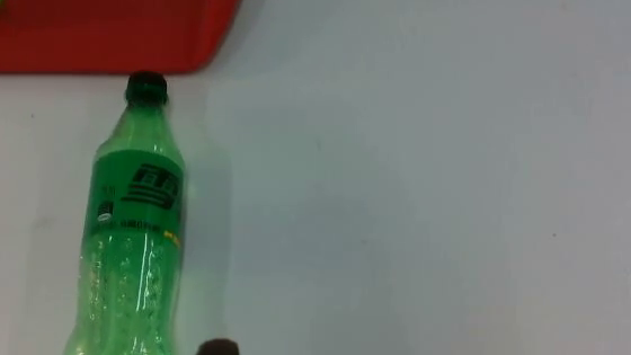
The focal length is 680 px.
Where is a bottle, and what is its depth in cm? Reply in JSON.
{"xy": [118, 351], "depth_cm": 39.0}
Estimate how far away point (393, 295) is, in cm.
44.7
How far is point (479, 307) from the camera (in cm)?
44.1
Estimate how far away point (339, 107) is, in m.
0.532
